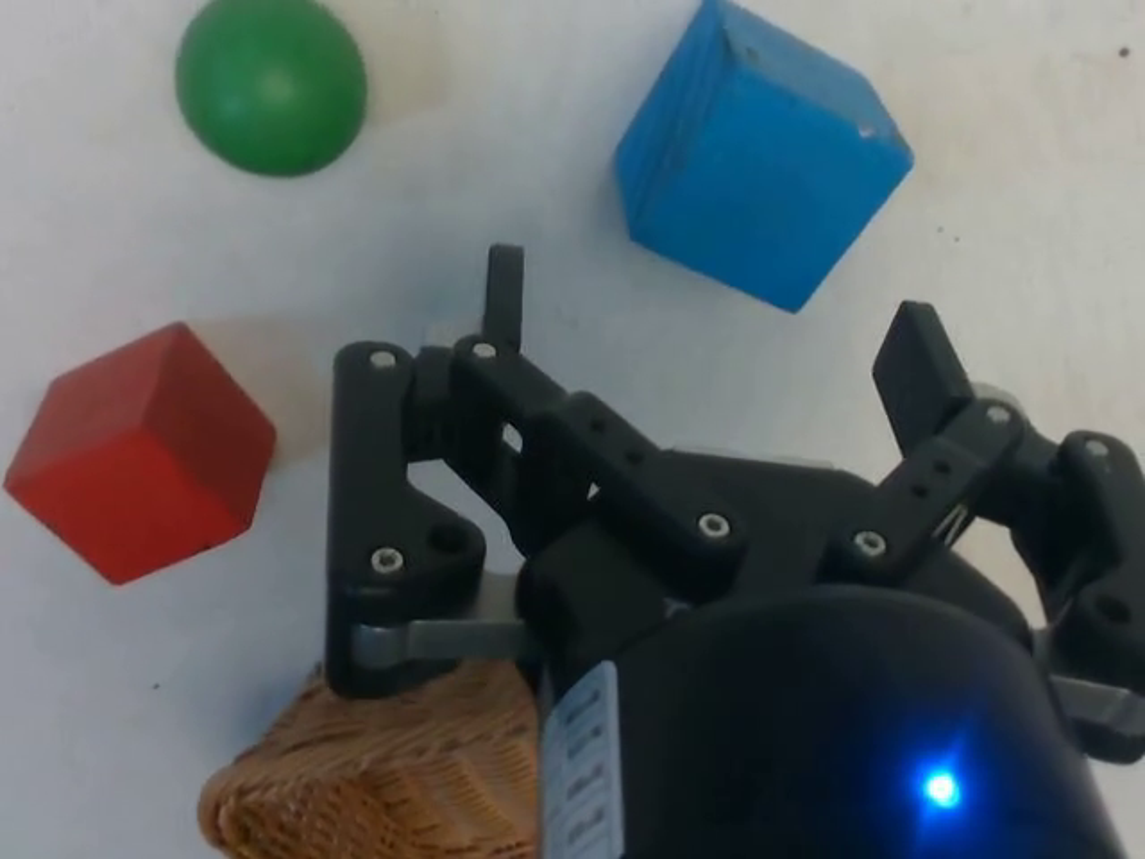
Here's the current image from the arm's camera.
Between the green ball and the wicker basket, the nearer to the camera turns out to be the green ball.
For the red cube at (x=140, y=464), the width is 2.7 in.
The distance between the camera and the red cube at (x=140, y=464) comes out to 11.8 in.
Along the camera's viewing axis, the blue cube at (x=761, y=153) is 9.7 in out.
